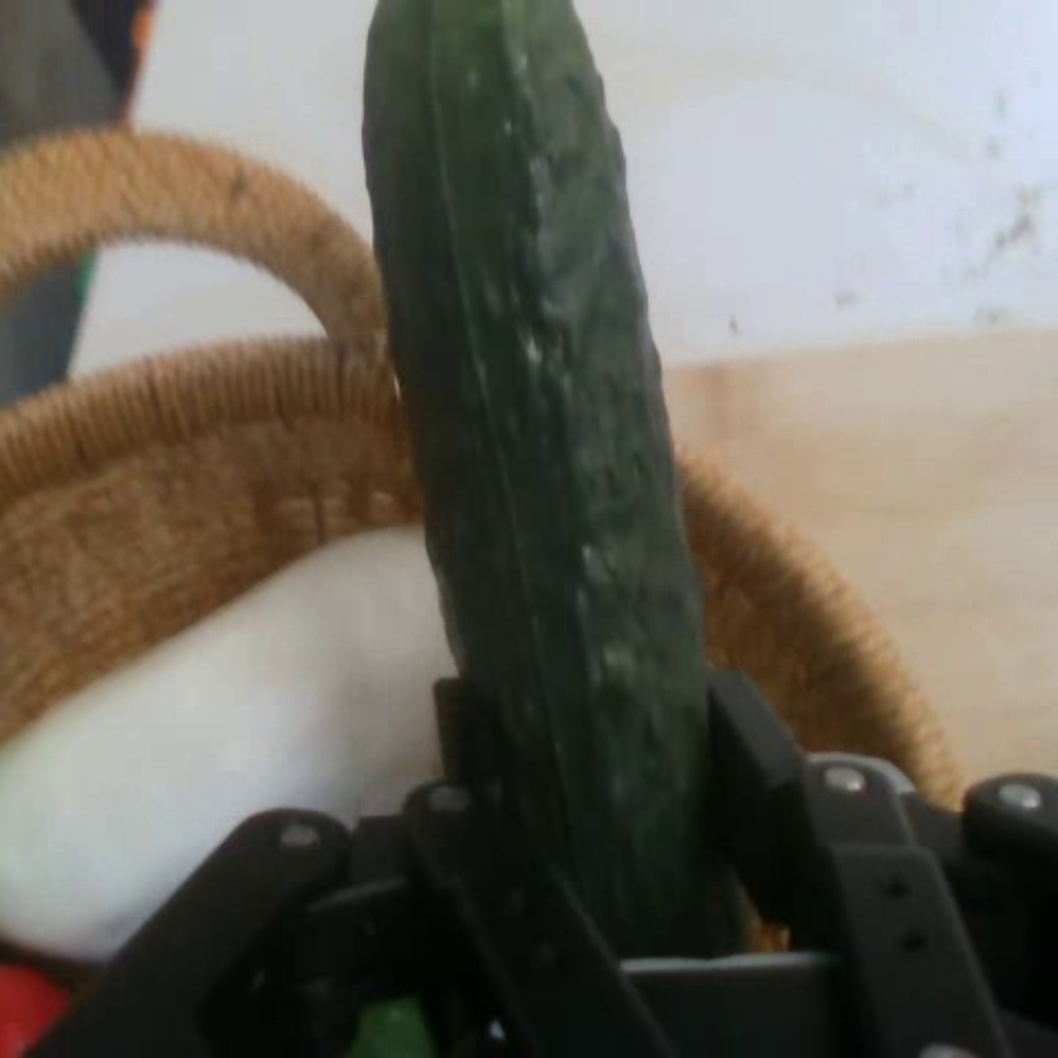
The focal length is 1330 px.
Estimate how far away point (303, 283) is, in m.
0.264
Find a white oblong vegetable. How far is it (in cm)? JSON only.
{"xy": [292, 699], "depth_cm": 26.7}
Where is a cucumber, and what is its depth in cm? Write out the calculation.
Location: (525, 362)
Endpoints: (425, 498), (671, 455)
Apparent span = sqrt((671 - 425)**2 + (498 - 455)**2) = 250 px
True span ~ 3.0 cm
Depth = focal length * true span / apparent span = 1330 * 3.0 / 250 = 16.0 cm
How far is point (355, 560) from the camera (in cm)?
27.9
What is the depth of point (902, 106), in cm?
38.3
